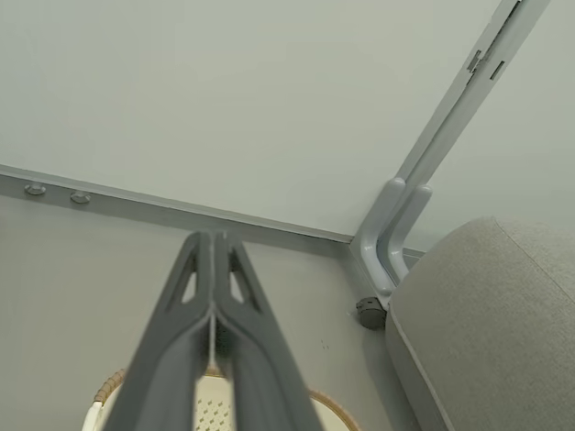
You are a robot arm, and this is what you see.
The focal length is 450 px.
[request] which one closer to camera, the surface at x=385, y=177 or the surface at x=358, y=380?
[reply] surface at x=358, y=380
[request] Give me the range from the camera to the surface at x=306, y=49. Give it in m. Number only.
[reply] 0.726
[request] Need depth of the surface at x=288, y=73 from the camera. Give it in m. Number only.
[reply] 0.739
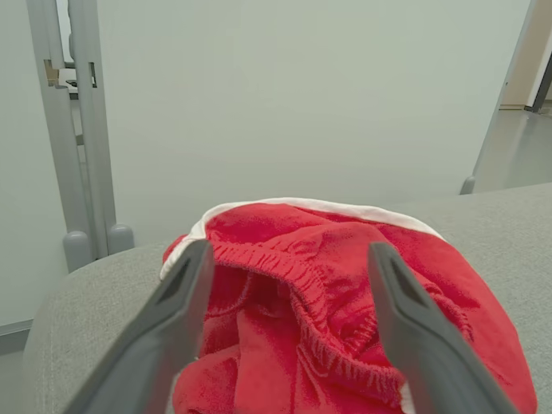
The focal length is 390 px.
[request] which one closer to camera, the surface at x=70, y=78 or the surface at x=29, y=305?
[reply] surface at x=70, y=78
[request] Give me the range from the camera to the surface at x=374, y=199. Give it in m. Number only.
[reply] 0.905
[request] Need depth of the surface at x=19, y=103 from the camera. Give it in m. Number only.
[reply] 0.517
